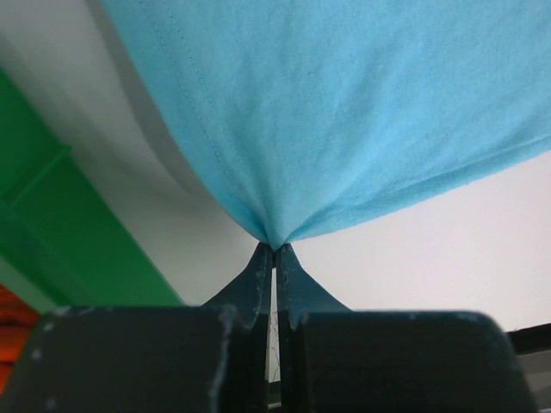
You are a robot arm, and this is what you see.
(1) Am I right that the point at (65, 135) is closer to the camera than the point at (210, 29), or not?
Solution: no
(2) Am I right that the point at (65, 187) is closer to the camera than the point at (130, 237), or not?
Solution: yes
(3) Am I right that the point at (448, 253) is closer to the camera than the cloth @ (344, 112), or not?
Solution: no
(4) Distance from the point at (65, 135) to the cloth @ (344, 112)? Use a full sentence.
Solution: The Euclidean distance from the cloth @ (344, 112) to the point at (65, 135) measures 11 cm.
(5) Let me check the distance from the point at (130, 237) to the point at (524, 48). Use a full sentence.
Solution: Measured point to point, the point at (130, 237) and the point at (524, 48) are 18 cm apart.
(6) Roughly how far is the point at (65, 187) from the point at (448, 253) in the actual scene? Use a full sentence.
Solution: The Euclidean distance from the point at (65, 187) to the point at (448, 253) measures 18 cm.
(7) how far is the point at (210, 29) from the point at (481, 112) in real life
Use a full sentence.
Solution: The distance of the point at (481, 112) from the point at (210, 29) is about 10 cm.
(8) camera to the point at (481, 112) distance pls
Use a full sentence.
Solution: Measured from the camera, the point at (481, 112) is 12 cm away.
